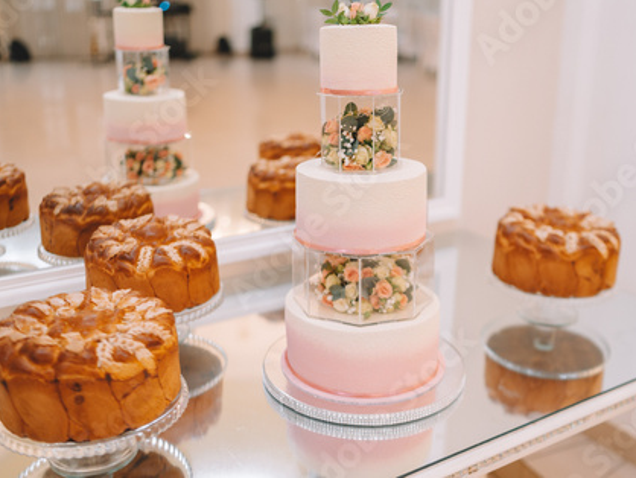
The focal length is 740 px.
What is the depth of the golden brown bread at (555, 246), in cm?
186.9
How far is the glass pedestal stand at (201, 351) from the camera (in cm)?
178.4
